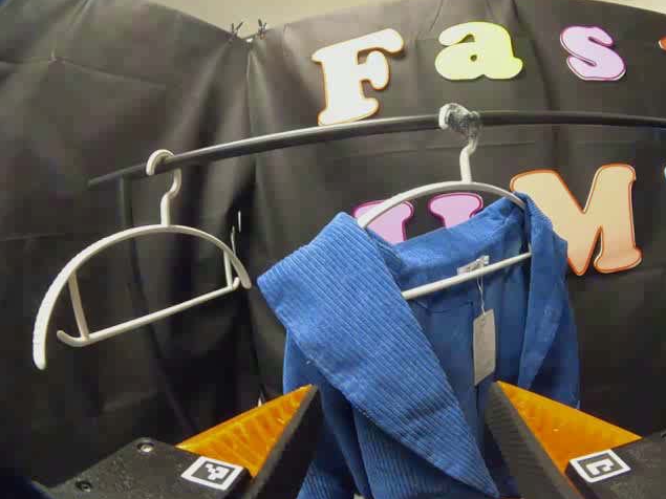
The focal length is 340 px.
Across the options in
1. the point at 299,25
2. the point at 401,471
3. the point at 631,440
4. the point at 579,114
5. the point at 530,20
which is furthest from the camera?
the point at 299,25

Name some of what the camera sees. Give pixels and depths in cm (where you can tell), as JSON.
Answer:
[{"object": "black rail", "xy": [568, 117], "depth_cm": 27.1}, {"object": "empty white hanger", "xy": [133, 275]}, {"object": "blue corduroy shirt", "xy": [401, 380], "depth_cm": 17.4}]

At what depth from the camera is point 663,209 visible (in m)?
0.509

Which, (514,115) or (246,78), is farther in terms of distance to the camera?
(246,78)

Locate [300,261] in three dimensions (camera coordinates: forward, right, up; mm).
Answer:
(198, -19, -8)

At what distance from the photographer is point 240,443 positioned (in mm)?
95

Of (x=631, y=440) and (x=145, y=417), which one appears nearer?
(x=631, y=440)

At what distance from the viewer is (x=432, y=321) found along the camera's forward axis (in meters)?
0.296

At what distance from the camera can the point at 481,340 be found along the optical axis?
1.086ft

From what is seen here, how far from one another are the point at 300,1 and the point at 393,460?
1.612 metres

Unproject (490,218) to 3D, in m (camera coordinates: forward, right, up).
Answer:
(0.359, 0.183, 0.041)

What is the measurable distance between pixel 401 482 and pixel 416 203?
678 mm

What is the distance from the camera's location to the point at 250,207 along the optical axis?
948mm

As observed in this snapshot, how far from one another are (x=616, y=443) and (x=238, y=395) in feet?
3.241

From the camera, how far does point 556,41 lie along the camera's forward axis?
1.980 feet

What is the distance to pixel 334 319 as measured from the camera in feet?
0.609

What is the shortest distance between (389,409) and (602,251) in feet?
2.302

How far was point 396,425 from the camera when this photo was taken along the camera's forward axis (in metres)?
0.168
